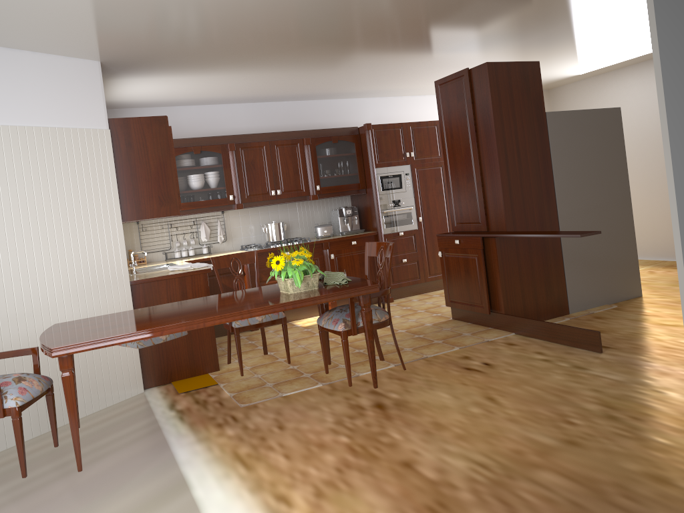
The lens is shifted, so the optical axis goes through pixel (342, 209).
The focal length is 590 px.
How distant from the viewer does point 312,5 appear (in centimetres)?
368

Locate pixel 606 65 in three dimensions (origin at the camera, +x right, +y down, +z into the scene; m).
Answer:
(3.23, -1.75, 7.20)

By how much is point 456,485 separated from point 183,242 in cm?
453

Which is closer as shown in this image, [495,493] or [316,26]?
[495,493]

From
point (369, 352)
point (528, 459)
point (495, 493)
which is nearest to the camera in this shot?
point (495, 493)

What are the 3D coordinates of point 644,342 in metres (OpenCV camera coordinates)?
(2.08, 0.91, 4.06)

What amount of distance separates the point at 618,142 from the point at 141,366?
4.52 meters

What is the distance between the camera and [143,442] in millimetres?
3352

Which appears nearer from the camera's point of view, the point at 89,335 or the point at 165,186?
the point at 89,335

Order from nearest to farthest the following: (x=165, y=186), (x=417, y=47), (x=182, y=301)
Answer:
(x=182, y=301), (x=165, y=186), (x=417, y=47)

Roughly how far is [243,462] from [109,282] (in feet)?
6.18

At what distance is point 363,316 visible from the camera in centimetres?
314

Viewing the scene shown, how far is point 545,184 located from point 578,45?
174cm

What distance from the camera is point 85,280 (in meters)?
4.05

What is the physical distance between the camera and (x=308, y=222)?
22.9 feet

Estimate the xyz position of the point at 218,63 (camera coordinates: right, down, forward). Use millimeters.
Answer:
(-1009, -1185, 4809)

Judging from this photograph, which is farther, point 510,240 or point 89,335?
point 510,240

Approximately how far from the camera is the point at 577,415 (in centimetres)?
299

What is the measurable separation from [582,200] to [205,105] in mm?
4006

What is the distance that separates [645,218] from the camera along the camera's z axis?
7462 millimetres

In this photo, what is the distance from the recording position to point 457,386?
3.64 meters

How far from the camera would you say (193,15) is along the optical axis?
358cm

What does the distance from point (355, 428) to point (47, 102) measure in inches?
114
